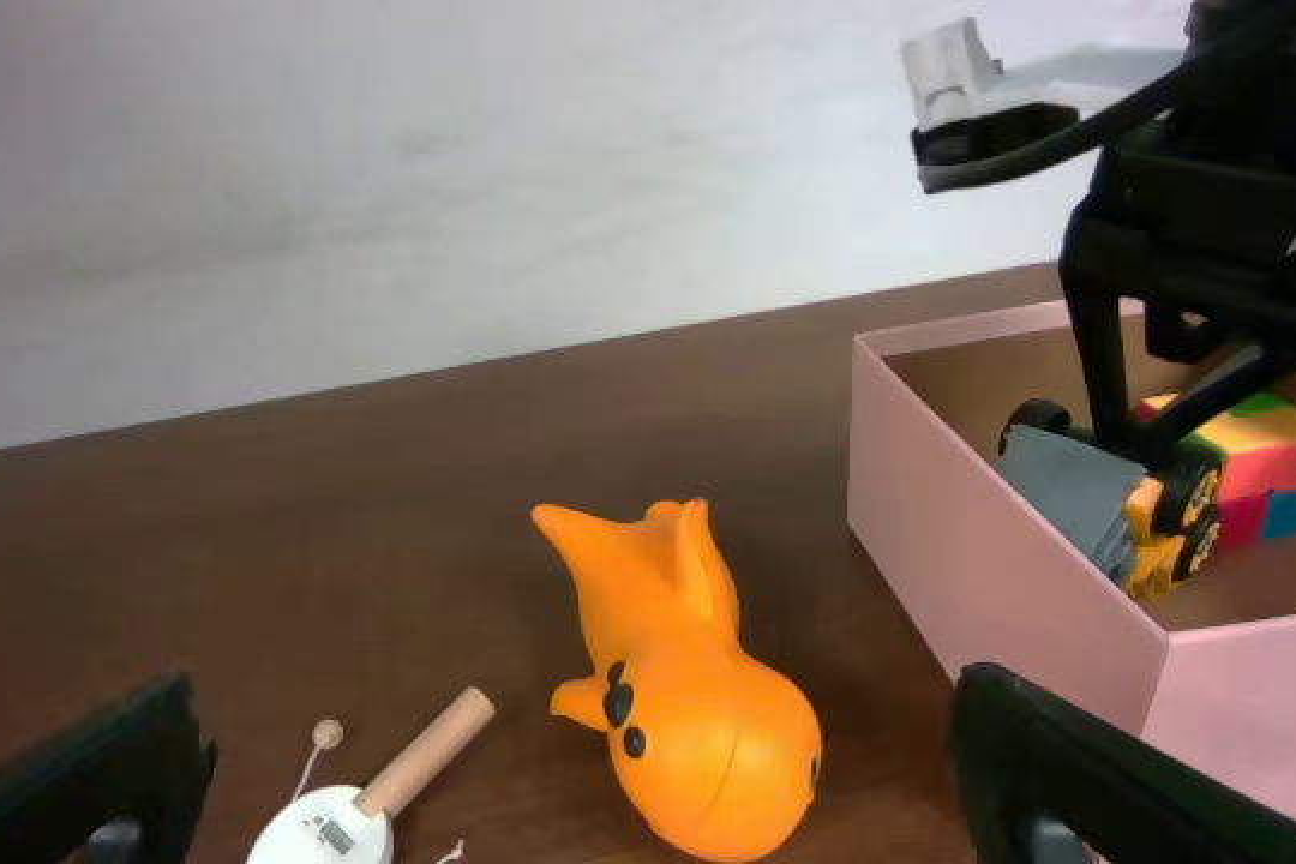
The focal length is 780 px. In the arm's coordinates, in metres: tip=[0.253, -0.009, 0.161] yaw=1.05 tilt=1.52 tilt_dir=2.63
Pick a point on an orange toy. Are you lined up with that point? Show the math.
Orange toy: pixel (704, 718)
Going straight down, the gripper lands: below the image
Gap right in the image ≈ 0.020 m
Gap up in the image ≈ 0.088 m
Image right, in the arm's axes = (cos(yaw), sin(yaw)) = (cos(1.05), sin(1.05)) = (0.498, 0.867)
Image up, in the arm's axes = (-sin(yaw), cos(yaw)) = (-0.867, 0.498)
Move = gap right × image right + gap up × image up = 0.020 × (0.498, 0.867) + 0.088 × (-0.867, 0.498) = (-0.066, 0.061) m
Goal = tip + move = (0.253, -0.009) + (-0.066, 0.061) = (0.187, 0.052) m
Length of the move = √((-0.066)² + 0.061²) = 0.090 m
Lined up (within 0.02 m)? 0.090 ≥ 0.02, so no
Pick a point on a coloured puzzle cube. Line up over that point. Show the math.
Coloured puzzle cube: pixel (1280, 445)
Going straight down, the gripper lands: below the image
Gap right in the image ≈ 0.262 m
Gap up in the image ≈ 0.200 m
Image right, in the arm's axes = (cos(yaw), sin(yaw)) = (cos(1.05), sin(1.05)) = (0.498, 0.867)
Image up, in the arm's axes = (-sin(yaw), cos(yaw)) = (-0.867, 0.498)
Move = gap right × image right + gap up × image up = 0.262 × (0.498, 0.867) + 0.200 × (-0.867, 0.498) = (-0.043, 0.327) m
Goal = tip + move = (0.253, -0.009) + (-0.043, 0.327) = (0.210, 0.318) m
Length of the move = √((-0.043)² + 0.327²) = 0.330 m
Already lined up (within 0.02 m)? 0.330 ≥ 0.02, so no
